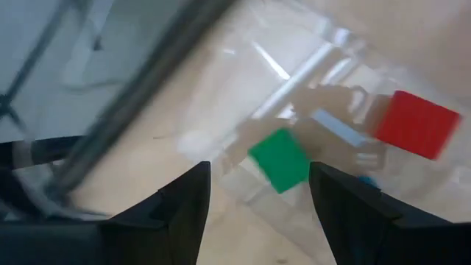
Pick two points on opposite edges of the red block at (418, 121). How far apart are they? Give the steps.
True size ≈ 2.9 cm
Opposite edges: (407, 150), (427, 101)
Size in pixels = sqrt((427 - 407)^2 + (150 - 101)^2) = 53 px
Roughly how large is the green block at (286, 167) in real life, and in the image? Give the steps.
True size ≈ 3.6 cm
Opposite edges: (266, 138), (298, 183)
Size in pixels = sqrt((298 - 266)^2 + (183 - 138)^2) = 55 px
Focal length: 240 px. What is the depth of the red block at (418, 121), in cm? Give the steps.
Distance = focal length * true size / size in pixels = 240 * 2.9 / 53 = 13.1 cm
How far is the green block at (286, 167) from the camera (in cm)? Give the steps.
Distance = focal length * true size / size in pixels = 240 * 3.6 / 55 = 15.7 cm
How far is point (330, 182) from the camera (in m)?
0.085
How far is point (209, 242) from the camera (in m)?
0.206
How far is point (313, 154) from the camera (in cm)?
17.3
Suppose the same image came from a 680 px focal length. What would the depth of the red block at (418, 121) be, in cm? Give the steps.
Distance = focal length * true size / size in pixels = 680 * 2.9 / 53 = 37.2 cm
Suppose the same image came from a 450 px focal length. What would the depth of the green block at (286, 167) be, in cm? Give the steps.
Distance = focal length * true size / size in pixels = 450 * 3.6 / 55 = 29.5 cm
